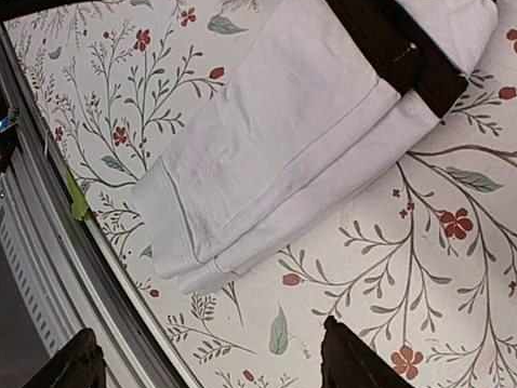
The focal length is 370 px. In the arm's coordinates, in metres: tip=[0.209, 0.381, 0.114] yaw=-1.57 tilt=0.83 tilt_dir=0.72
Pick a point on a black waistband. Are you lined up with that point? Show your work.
Black waistband: at (406, 57)
Spot straight below the gripper: (330, 279)
Offset right in the picture: about 0.051 m
Offset up in the picture: about 0.098 m
Picture right, in the arm's axes = (cos(yaw), sin(yaw)) = (cos(-1.57), sin(-1.57)) = (0.001, -1.000)
Picture up, in the arm's axes = (-sin(yaw), cos(yaw)) = (1.000, 0.001)
Move = offset right * picture right + offset up * picture up = 0.051 * (0.001, -1.000) + 0.098 * (1.000, 0.001) = (0.098, -0.051) m
Target = tip + move = (0.209, 0.381) + (0.098, -0.051) = (0.307, 0.330) m
Length of the move = sqrt(0.098^2 + (-0.051)^2) = 0.110 m
Lined up (within 0.02 m)? 0.110 >= 0.02, so no
